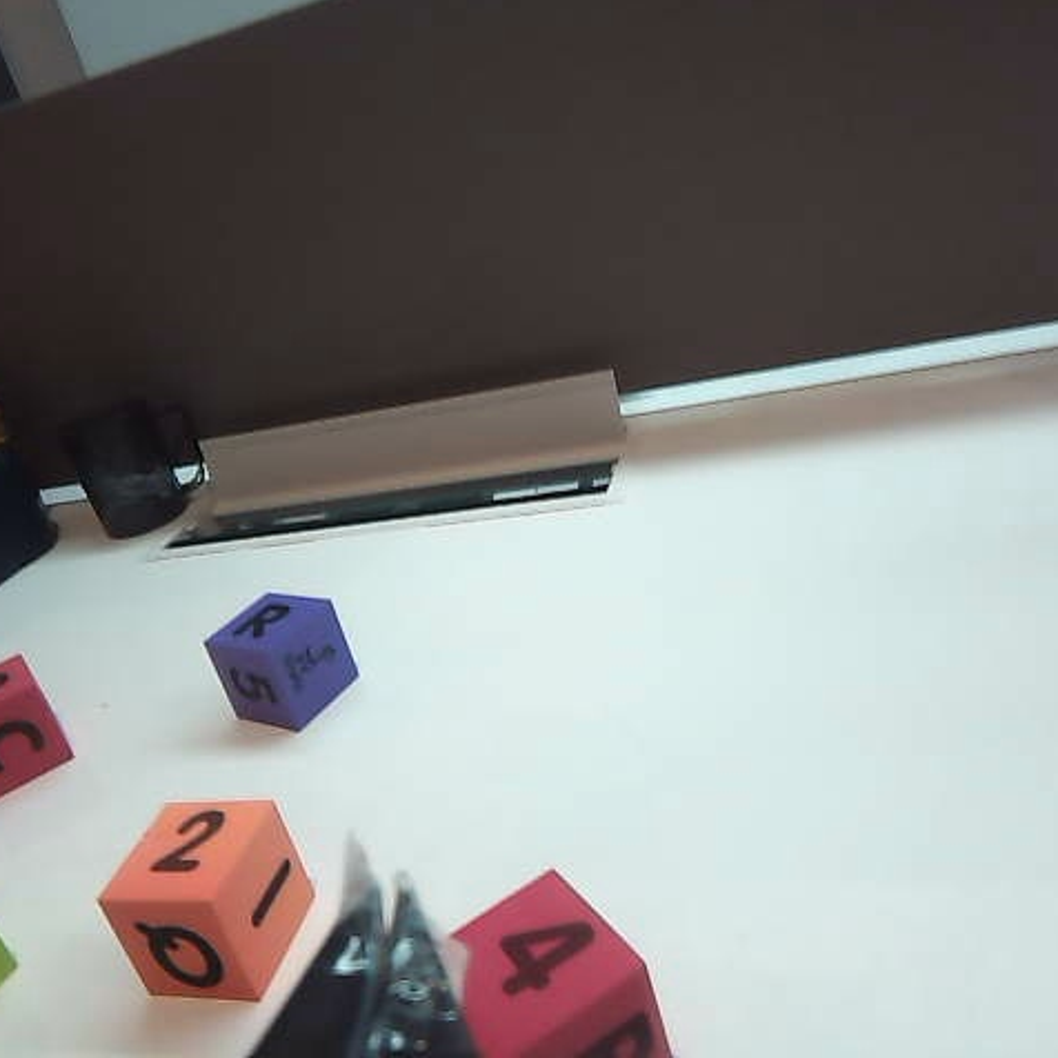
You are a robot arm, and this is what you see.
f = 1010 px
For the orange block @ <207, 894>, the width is 8.2 cm.
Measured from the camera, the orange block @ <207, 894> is 35.8 cm away.
